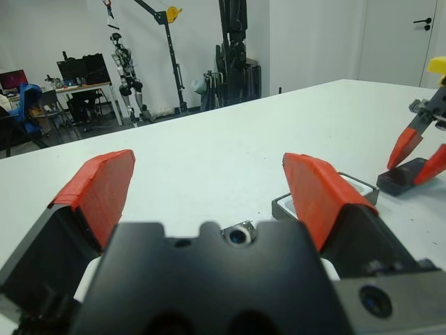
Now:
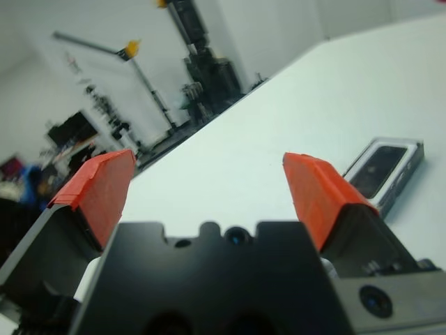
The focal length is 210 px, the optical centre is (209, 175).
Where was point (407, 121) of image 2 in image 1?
[376, 169]
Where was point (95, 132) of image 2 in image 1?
[106, 80]
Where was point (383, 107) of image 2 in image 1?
[363, 151]
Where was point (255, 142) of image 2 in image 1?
[241, 140]
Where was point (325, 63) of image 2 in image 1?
[337, 97]
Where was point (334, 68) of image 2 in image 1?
[342, 104]
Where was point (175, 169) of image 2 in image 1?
[160, 138]
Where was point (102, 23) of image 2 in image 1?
out of view
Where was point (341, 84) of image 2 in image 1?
[340, 120]
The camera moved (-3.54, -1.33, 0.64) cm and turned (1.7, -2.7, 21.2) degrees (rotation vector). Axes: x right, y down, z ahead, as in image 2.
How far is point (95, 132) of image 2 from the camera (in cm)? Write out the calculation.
Same point in image 1: (106, 80)
Lens distortion: small
Corrected for the turn = (106, 80) rotated by (-1.7, 2.7, -21.2) degrees = (94, 130)
Disparity in y = 130 - 132 = -2 px, too small to triangulate
Depth ≈ 267.2 cm
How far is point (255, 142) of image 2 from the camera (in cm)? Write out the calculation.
Same point in image 1: (241, 140)
Lens distortion: small
Corrected for the turn = (241, 140) rotated by (-1.7, 2.7, -21.2) degrees = (237, 135)
Disparity in x = 237 - 255 = -18 px
Pixels from centre = 237 - 209 = 28 px
Depth = (focal length * move right - pixels from centre * move ahead) / disparity = (210 * (-3.54) - 28 * 0.64) / (-18) = (-743.4 - 17.92) / (-18) = -761.32 / (-18) = 42.3 cm
